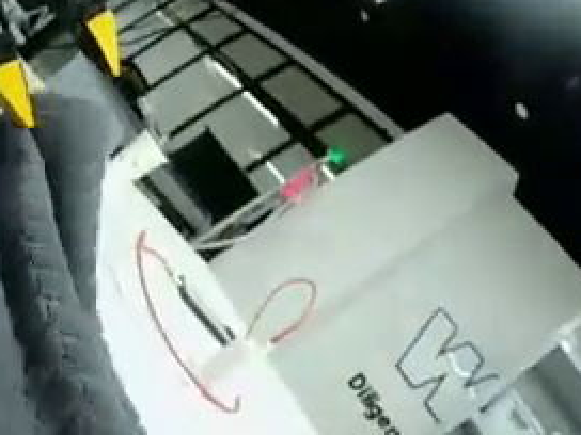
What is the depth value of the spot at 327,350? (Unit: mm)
2580 millimetres
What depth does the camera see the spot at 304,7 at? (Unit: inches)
161.7 inches
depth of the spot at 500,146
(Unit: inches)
112.4 inches
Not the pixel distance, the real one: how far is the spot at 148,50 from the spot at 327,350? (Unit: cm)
454.6 centimetres
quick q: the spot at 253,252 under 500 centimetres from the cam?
Yes
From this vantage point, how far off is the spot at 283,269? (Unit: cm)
274.4 centimetres
